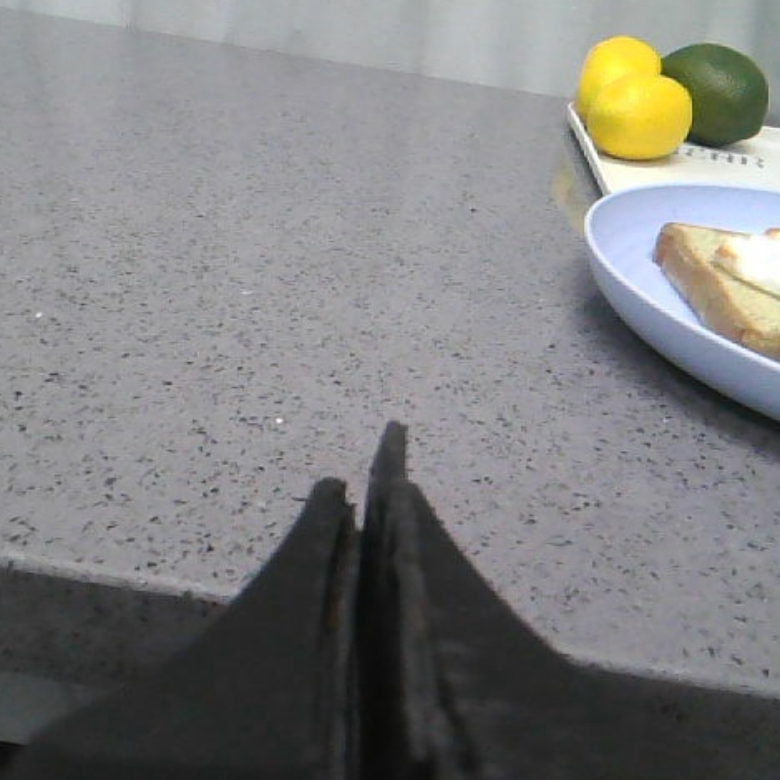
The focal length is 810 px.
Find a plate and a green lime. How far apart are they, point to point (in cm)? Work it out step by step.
Plate: at (623, 224), depth ≈ 38.3 cm
Green lime: at (726, 83), depth ≈ 58.7 cm
Gap across the image ≈ 18.9 cm
Depth gap = 58.7 − 38.3 = 20.4 cm
Distance = √(gap across the image² + depth gap²) = √(18.9² + 20.4²) = 27.8 cm
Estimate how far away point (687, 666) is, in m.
0.18
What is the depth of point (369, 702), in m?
0.10
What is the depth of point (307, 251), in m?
0.36
